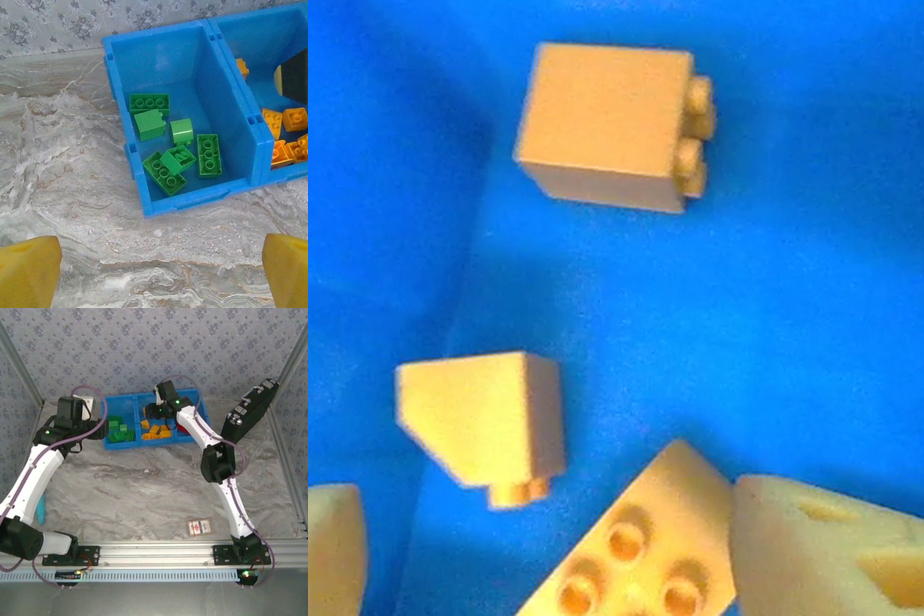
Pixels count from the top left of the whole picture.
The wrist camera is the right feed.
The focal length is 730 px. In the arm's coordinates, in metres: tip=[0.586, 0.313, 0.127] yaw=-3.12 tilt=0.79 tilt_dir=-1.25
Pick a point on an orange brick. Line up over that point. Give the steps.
Orange brick: pixel (634, 582)
Where the gripper would land: (645, 493)
Gap right in the picture ≈ -0.003 m
Gap up in the picture ≈ -0.019 m
Picture right, in the arm's axes = (cos(yaw), sin(yaw)) = (cos(-3.12), sin(-3.12)) = (-1.000, -0.022)
Picture up, in the arm's axes = (-sin(yaw), cos(yaw)) = (0.022, -1.000)
Move = gap right × picture right + gap up × picture up = -0.003 × (-1.000, -0.022) + (-0.019) × (0.022, -1.000) = (0.003, 0.019) m
New position = tip + move = (0.586, 0.313) + (0.003, 0.019) = (0.589, 0.332) m
Distance to move = √(0.003² + 0.019²) = 0.019 m
Lined up before moving (within 0.02 m)? 0.019 < 0.02, so yes
